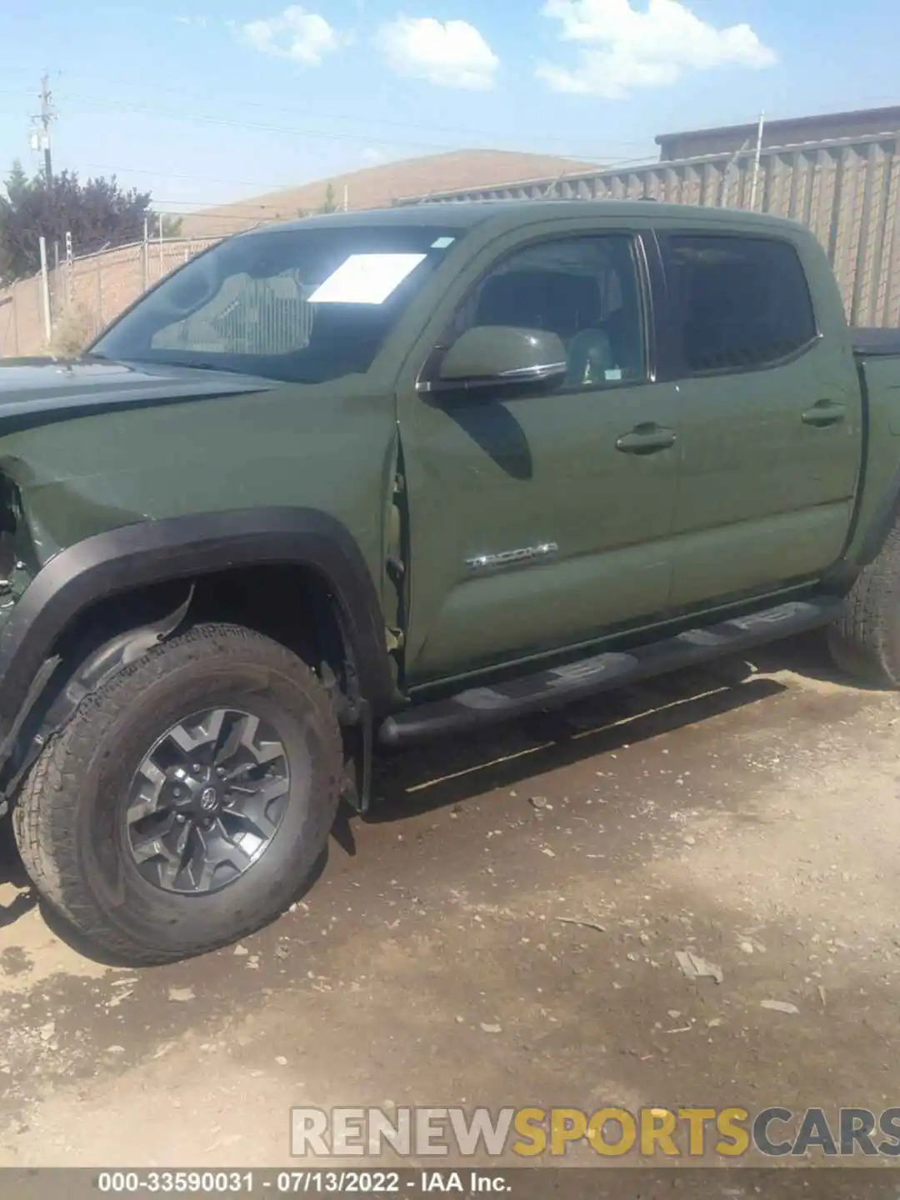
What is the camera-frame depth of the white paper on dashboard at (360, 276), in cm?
377.0
